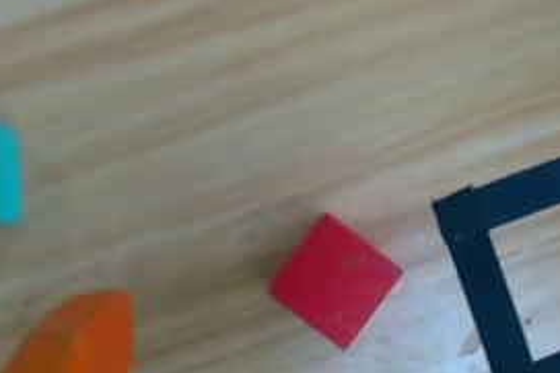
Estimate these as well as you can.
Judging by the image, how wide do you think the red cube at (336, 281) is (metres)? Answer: 0.040 metres.
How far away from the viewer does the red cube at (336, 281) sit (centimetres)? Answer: 32.0 centimetres.
